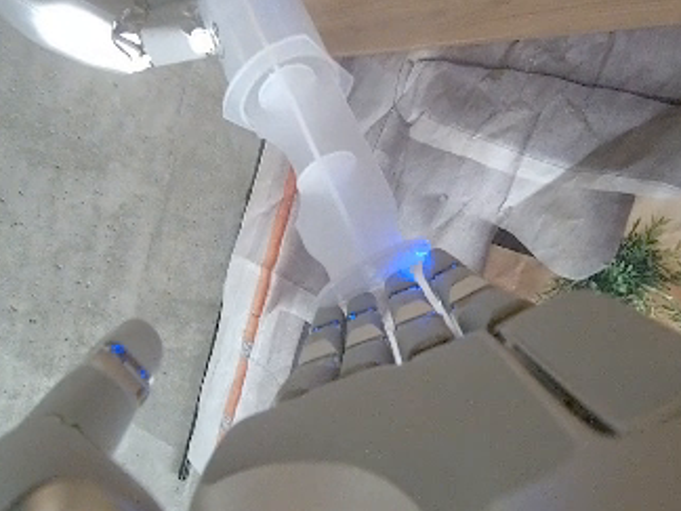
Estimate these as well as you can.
Quick one: depth of the point at x=461, y=91 in cm? No need to be exact. Tell me briefly.
About 66 cm.
Let me know the depth of the point at x=413, y=59. In cm, please. No need to be exact. Tell me briefly.
74 cm, roughly.
What depth would a depth sensor at the camera report for the point at x=11, y=211 in cm? No need to be exact. Answer in a sentence.
The depth is 77 cm.
